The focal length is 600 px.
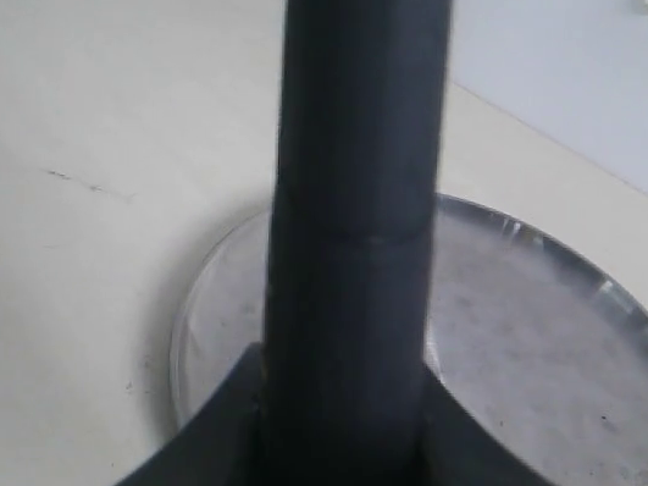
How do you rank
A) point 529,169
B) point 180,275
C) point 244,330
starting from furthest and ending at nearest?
point 529,169 → point 180,275 → point 244,330

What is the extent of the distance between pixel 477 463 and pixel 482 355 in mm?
257

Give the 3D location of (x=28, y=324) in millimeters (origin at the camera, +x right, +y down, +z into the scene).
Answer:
(-139, 38, 288)

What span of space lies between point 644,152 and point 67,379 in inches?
16.67

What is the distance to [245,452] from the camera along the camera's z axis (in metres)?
0.077

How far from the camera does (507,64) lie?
0.510 m

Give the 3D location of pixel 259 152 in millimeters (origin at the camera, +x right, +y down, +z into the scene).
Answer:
(-46, -65, 424)

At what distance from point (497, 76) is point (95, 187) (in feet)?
1.140

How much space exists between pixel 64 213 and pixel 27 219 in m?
0.019

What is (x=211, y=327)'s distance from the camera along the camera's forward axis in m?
0.297

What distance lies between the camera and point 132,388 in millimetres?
272

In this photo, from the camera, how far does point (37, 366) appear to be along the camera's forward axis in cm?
27.3

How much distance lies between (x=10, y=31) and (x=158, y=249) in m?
0.276

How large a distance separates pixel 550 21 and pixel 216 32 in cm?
28.8

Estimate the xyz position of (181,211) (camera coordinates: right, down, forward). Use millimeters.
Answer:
(-86, -19, 364)

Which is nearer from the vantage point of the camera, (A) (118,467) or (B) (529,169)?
(A) (118,467)

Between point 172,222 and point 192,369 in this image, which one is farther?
point 172,222

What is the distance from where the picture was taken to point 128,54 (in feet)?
1.608

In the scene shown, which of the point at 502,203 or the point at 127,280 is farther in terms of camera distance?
the point at 502,203

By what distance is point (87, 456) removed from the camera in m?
0.248

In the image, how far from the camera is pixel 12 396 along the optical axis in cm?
26.1

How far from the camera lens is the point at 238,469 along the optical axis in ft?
0.238

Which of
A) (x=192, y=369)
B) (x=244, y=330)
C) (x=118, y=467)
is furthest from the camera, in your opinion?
(x=244, y=330)
